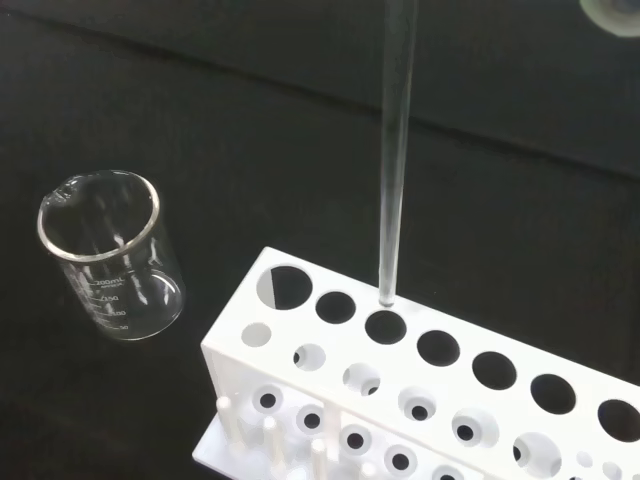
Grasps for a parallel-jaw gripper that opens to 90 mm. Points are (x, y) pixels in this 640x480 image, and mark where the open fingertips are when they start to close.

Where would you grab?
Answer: [[36, 268], [180, 214]]

